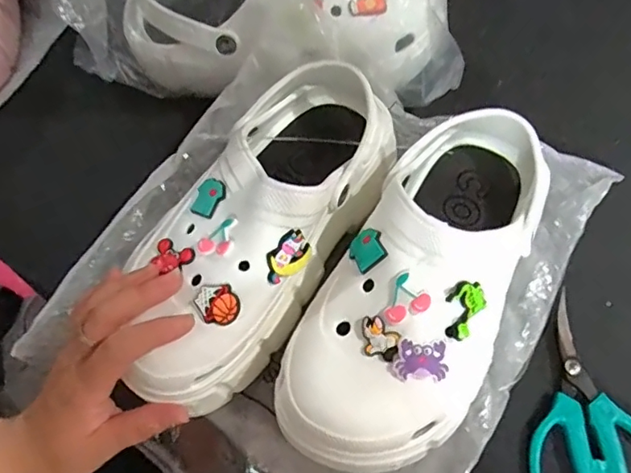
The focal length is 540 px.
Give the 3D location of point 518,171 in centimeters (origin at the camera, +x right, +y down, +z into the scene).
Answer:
(14.2, -4.5, 37.6)

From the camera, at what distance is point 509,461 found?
33.1 centimetres

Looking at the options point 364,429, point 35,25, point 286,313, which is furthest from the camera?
point 35,25

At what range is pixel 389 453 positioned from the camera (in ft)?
0.947

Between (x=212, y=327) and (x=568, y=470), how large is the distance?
234 mm

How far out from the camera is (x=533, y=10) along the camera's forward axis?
0.581m

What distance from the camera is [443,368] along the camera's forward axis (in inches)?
11.31

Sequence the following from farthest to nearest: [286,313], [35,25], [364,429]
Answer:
[35,25], [286,313], [364,429]

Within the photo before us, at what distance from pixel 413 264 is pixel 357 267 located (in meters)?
0.033

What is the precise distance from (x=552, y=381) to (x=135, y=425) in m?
0.264

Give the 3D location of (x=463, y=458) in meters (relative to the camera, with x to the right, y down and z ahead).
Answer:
(0.090, 0.135, 0.328)

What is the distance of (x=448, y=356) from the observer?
28.9cm

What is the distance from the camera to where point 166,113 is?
19.04 inches

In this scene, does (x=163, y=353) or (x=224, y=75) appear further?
(x=224, y=75)

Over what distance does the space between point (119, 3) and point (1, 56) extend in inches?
5.52

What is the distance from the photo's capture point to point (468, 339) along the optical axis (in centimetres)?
29.2

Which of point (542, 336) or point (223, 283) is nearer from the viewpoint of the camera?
point (223, 283)

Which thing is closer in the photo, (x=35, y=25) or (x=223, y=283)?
(x=223, y=283)

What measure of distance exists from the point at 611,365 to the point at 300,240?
0.233 metres

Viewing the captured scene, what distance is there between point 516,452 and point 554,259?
5.53 inches

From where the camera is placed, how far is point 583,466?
32.8cm

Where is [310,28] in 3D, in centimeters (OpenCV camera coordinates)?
(-0.4, -15.7, 40.7)

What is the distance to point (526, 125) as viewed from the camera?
0.348m
